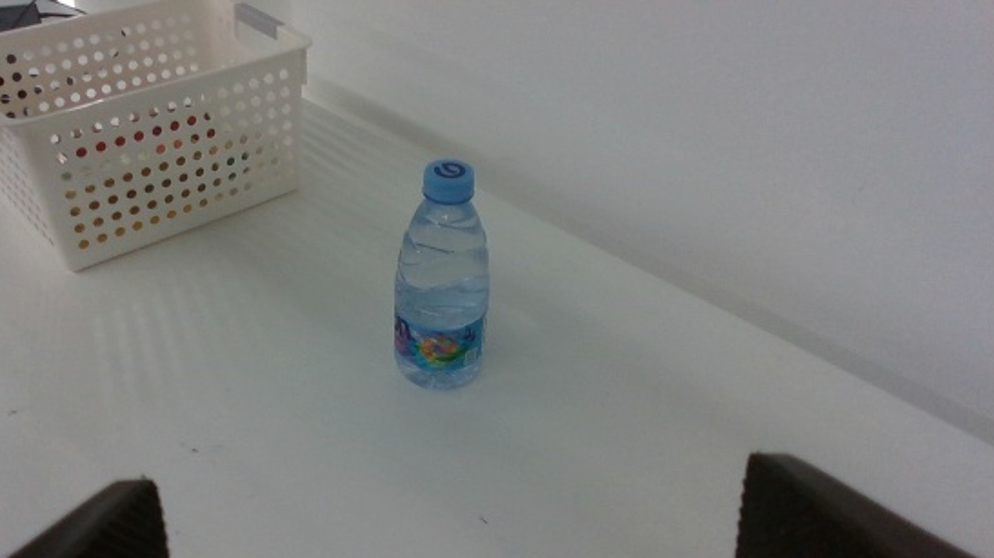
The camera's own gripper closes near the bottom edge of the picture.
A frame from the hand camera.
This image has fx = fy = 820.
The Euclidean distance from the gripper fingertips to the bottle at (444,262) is 0.409 meters.
